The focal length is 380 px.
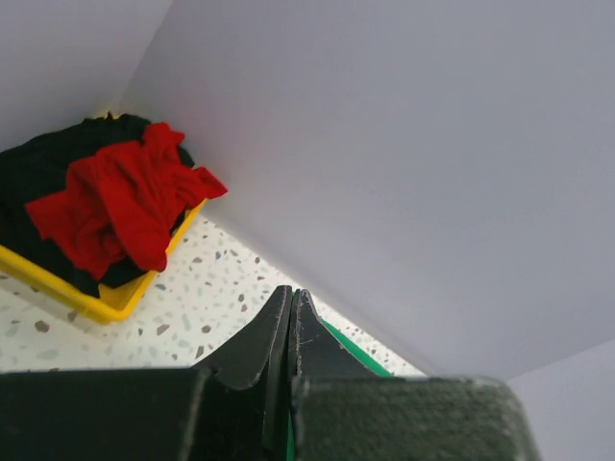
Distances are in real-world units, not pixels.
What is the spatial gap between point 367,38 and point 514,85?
25.5 centimetres

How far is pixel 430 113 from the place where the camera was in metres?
0.661

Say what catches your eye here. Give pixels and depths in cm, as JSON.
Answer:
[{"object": "dark t-shirt", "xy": [38, 168], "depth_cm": 50.7}]

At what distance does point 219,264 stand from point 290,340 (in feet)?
2.332

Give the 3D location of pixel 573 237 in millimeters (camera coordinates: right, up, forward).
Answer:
(532, -8, 759)

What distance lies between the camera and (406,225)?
80.3 cm

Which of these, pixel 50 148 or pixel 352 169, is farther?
pixel 352 169

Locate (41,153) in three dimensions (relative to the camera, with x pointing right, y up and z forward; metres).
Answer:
(-0.388, 0.115, 0.528)

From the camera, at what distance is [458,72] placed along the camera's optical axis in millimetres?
614

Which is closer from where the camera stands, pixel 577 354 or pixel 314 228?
pixel 314 228

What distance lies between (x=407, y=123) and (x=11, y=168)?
24.08 inches

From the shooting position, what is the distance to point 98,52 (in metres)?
0.537

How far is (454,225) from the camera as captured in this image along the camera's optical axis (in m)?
0.785

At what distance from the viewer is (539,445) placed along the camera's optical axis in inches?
34.85

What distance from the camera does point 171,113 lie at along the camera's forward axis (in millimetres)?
736

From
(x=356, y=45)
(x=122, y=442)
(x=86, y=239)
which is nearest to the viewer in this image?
(x=122, y=442)

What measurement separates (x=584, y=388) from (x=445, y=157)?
0.677 meters

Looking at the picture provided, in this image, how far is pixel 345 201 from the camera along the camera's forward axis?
31.17 inches
